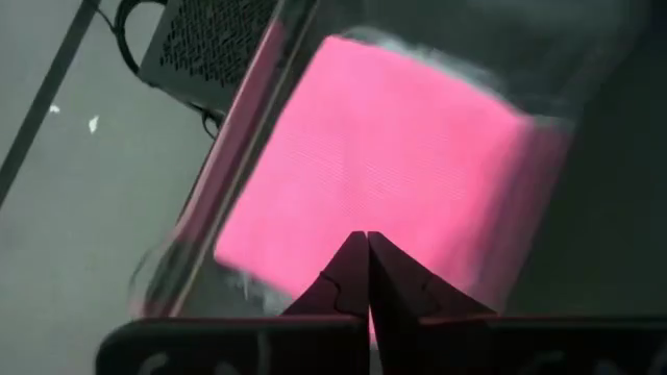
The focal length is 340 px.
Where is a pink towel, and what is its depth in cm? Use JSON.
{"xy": [399, 147], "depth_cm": 20.9}
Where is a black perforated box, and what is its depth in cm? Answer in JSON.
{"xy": [210, 30], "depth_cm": 60.4}
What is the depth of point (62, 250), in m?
1.187
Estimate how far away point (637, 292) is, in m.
0.246
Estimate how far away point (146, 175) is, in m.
1.175
